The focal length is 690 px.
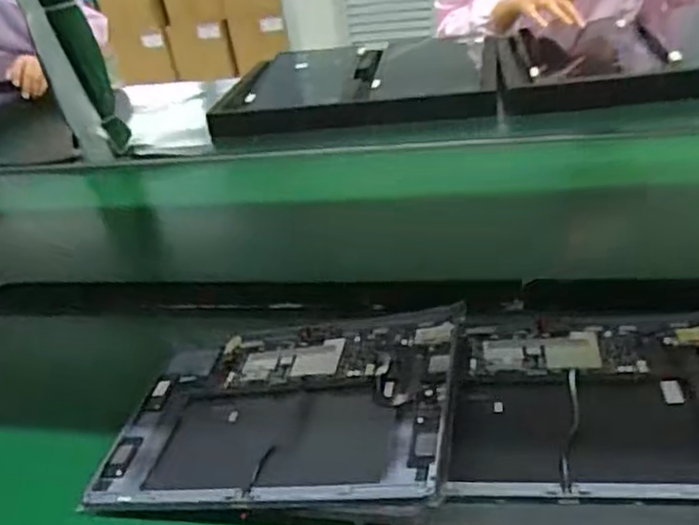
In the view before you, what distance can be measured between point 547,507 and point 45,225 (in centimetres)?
129.1

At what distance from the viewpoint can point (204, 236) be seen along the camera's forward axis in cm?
118.0

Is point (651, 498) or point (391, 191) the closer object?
point (651, 498)

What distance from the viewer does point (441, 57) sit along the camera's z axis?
109.5 cm

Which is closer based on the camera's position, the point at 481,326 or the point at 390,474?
the point at 390,474

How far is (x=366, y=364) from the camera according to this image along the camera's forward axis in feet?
1.665

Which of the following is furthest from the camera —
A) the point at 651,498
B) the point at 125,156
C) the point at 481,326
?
the point at 125,156

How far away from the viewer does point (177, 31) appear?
2.617m

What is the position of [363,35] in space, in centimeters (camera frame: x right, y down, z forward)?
(5.0, -81.5, 247.4)

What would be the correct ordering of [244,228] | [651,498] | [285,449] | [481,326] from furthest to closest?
[244,228] > [481,326] > [285,449] > [651,498]

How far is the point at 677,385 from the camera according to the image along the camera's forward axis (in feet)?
1.554

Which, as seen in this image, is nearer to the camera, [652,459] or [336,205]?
[652,459]

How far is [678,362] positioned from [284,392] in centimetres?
28.5

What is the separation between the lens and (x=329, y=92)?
1.034 meters

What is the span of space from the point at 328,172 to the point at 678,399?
33.08 inches

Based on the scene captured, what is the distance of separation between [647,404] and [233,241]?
0.858m

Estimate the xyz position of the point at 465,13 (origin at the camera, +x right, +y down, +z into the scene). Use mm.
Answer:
(207, -445, 1234)

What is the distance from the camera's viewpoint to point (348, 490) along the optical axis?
0.414 m

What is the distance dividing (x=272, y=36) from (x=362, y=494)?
97.07 inches

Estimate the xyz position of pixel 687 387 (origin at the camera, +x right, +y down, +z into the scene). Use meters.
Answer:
(0.232, 0.085, 0.473)

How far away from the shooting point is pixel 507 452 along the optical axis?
44.9 cm

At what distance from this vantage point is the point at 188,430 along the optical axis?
513 mm

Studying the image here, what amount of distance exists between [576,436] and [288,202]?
2.751ft
